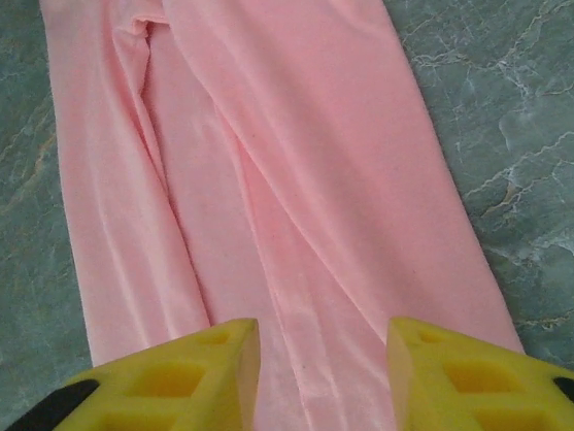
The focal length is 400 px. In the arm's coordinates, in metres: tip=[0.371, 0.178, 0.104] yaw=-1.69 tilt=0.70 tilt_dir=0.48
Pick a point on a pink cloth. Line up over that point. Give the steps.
Pink cloth: pixel (254, 171)
Spot straight below the gripper: (408, 288)
Offset right in the image ≈ -0.078 m
Offset up in the image ≈ 0.053 m
Image right, in the arm's axes = (cos(yaw), sin(yaw)) = (cos(-1.69), sin(-1.69)) = (-0.119, -0.993)
Image up, in the arm's axes = (-sin(yaw), cos(yaw)) = (0.993, -0.119)
Move = offset right × image right + offset up × image up = -0.078 × (-0.119, -0.993) + 0.053 × (0.993, -0.119) = (0.062, 0.071) m
Goal = tip + move = (0.371, 0.178) + (0.062, 0.071) = (0.433, 0.249) m
Distance to move = √(0.062² + 0.071²) = 0.094 m
Already lined up (within 0.02 m)? 0.094 ≥ 0.02, so no
